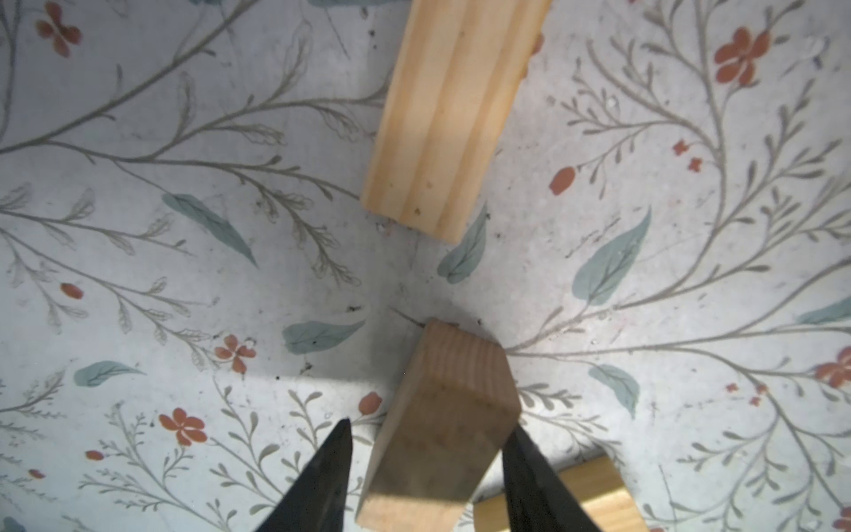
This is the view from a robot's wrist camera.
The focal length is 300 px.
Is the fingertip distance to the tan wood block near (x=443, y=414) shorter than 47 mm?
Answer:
yes
